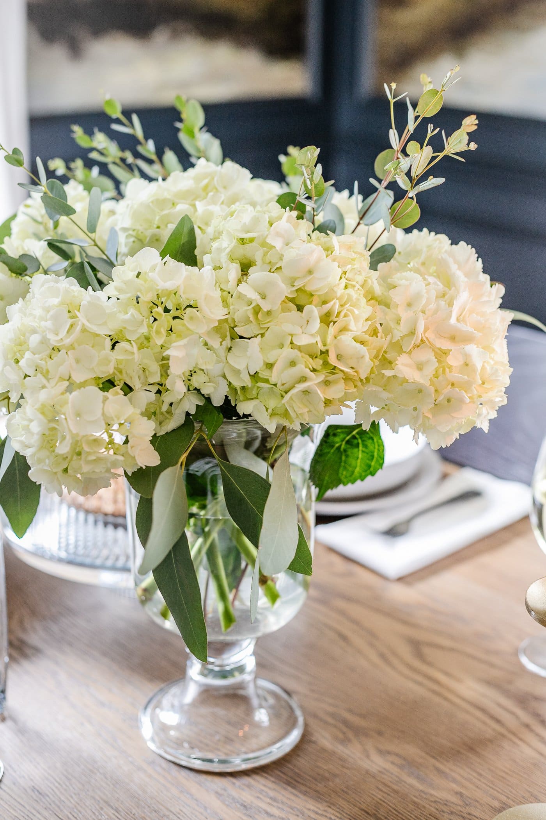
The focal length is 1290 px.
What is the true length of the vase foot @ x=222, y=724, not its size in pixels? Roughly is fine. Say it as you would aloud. thirteen centimetres
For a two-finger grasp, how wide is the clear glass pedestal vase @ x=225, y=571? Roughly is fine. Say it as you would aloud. eleven centimetres
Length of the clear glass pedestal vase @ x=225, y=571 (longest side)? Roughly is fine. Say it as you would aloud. twenty-eight centimetres
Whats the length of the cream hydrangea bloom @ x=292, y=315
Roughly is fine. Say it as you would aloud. fifteen centimetres
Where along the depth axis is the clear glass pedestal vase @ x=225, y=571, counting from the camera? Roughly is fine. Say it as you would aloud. one hundred centimetres
